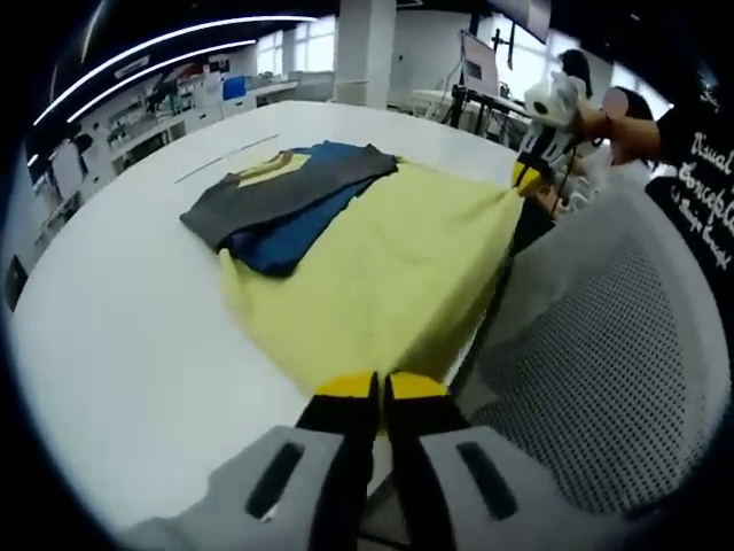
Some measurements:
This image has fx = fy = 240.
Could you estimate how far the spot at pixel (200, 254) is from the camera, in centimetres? Somewhere near 22.1 centimetres.
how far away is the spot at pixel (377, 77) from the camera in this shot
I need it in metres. The camera is 3.493 metres from the spot at pixel (377, 77).
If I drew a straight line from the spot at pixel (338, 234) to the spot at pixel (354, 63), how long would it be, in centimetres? Estimated: 480.5 centimetres.
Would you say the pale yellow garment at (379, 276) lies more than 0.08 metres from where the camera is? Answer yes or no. yes
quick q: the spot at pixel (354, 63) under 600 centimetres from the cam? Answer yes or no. yes
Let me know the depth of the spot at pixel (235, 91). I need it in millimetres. The depth is 1693 millimetres.
